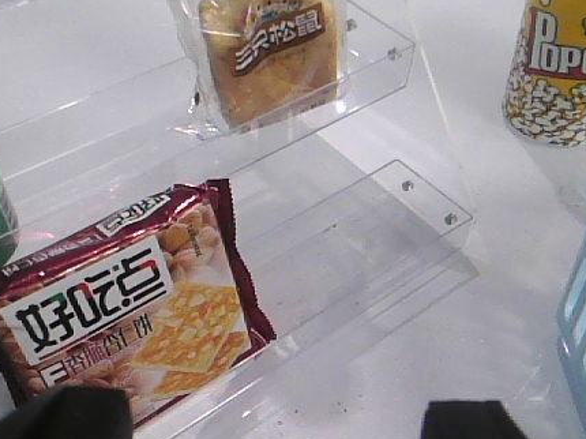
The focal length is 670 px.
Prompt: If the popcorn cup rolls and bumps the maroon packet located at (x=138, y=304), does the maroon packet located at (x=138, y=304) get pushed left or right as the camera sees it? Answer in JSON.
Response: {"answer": "left"}

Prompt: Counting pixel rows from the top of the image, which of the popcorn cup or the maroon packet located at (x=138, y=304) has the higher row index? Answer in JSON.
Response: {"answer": "the maroon packet"}

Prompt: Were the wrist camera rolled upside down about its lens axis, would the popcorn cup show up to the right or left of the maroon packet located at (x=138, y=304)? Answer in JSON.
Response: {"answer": "left"}

